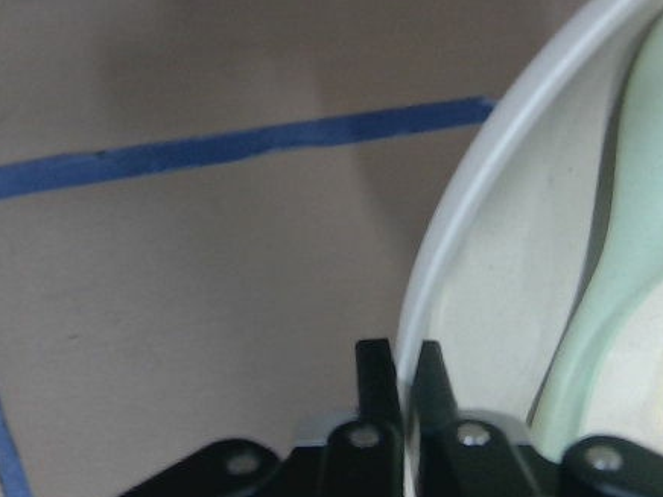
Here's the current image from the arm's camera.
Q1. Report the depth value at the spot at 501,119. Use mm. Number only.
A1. 154

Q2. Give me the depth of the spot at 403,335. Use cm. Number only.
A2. 15.3

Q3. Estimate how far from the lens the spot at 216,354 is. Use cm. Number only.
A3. 25.8

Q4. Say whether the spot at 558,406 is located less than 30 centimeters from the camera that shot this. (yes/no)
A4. yes

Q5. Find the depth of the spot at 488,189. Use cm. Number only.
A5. 15.3

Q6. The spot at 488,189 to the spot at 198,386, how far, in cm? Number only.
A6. 15.1

